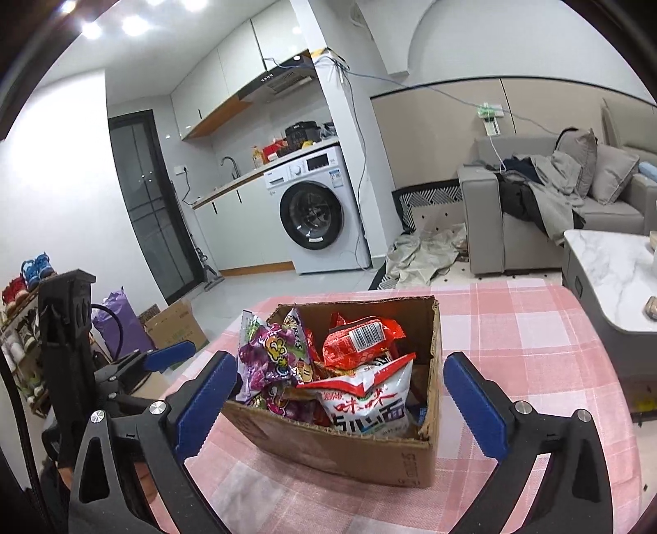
the white noodle bag @ (369,402) or the red packet @ (361,338) nearer to camera
=> white noodle bag
Tell me the distance from the camera to the surface at (201,217). Use feet.
=> 8.5
Roughly how far is the red packet @ (361,338) from the surface at (201,217) in the actual scene (feet)?
=> 9.9
Estimate the distance from the camera to the surface at (380,377). Use feet.
=> 0.5
